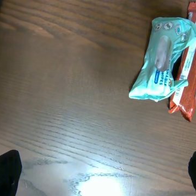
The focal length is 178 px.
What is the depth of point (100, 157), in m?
0.273
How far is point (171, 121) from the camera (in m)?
0.270
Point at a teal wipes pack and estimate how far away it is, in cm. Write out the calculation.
Position in the image: (162, 60)
Endpoints: (154, 100), (181, 18)
Size in pixels = sqrt((181 - 154)^2 + (100 - 18)^2) = 86 px
Physical size ≈ 11.0 cm
Depth = focal length * physical size / size in pixels = 178 * 11.0 / 86 = 22.8 cm
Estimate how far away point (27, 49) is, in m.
0.266
